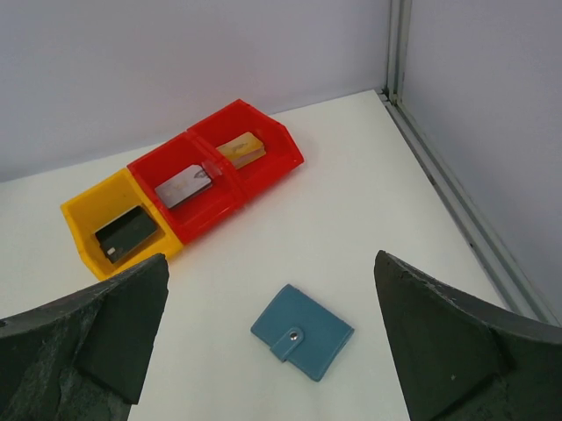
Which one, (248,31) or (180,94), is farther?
(180,94)

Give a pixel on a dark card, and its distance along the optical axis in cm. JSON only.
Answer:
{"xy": [126, 234], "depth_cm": 56.0}

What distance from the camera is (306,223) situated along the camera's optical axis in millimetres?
534

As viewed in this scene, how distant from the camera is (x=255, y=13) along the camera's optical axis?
23.53 inches

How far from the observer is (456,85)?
49.7cm

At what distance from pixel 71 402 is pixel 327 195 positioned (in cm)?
50.6

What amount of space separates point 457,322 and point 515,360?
0.020 m

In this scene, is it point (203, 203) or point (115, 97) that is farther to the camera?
point (115, 97)

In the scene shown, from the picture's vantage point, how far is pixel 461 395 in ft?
0.266

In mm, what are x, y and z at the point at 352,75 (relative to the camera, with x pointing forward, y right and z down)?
(717, 150, -288)

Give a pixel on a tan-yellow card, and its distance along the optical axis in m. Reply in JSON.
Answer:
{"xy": [241, 147], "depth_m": 0.643}

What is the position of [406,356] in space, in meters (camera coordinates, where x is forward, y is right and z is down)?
(0.115, 0.042, 0.048)

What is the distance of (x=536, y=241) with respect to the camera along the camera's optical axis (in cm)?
41.0

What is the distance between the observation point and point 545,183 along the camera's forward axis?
372 mm

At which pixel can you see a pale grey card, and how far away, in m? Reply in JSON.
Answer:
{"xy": [186, 186], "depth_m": 0.612}

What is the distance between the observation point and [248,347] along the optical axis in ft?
1.400

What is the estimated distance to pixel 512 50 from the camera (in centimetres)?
37.3

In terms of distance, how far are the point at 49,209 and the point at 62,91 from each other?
8.98 inches

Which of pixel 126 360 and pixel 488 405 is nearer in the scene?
pixel 488 405

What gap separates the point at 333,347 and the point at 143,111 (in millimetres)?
587
